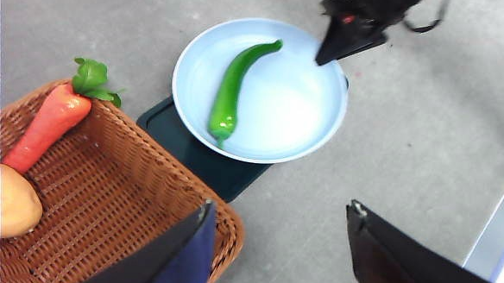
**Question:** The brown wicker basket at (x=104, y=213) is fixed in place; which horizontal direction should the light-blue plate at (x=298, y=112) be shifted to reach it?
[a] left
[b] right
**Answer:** a

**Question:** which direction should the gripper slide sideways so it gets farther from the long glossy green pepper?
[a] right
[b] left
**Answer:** a

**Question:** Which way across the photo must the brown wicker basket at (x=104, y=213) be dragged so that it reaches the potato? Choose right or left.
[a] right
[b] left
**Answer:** b

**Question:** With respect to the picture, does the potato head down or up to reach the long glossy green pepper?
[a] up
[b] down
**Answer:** a

